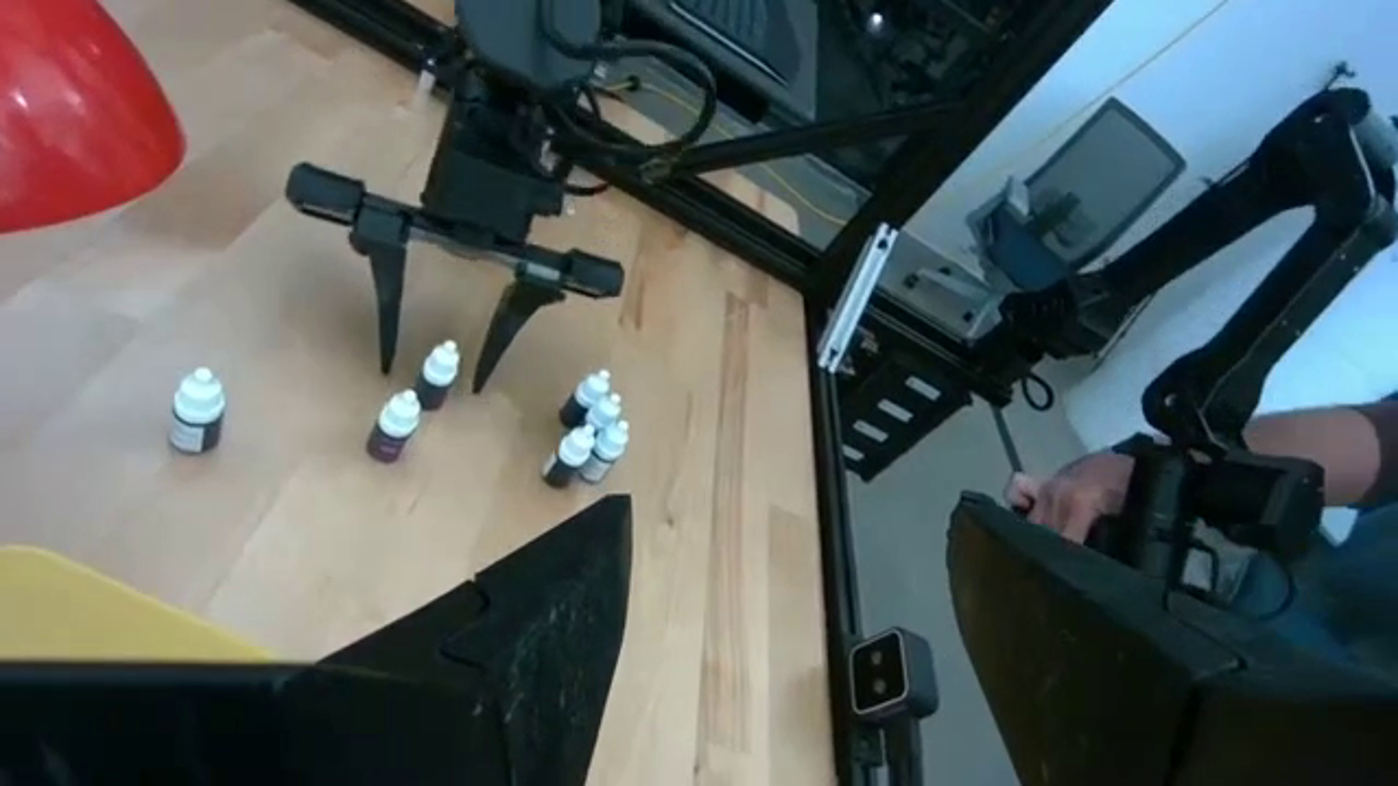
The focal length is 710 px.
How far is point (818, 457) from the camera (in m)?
0.58
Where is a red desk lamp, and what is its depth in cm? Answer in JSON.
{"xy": [90, 127], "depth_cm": 18.8}
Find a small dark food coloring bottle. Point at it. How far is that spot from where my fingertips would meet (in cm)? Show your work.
Where the fingertips would meet: at (771, 524), depth: about 11.0 cm
Small dark food coloring bottle: at (564, 461), depth: about 40.7 cm
Ahead = object depth - fingertip depth = 40.7 - 11.0 = 29.7 cm
Right of the fingertips: about -9.1 cm
Down from the fingertips: about 1.6 cm
Distance = sqrt(ahead^2 + right^2 + down^2) = sqrt(29.7^2 + (-9.1)^2 + 1.6^2) = 31.1 cm
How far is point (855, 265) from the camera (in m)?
0.71
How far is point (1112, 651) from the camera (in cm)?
6.7
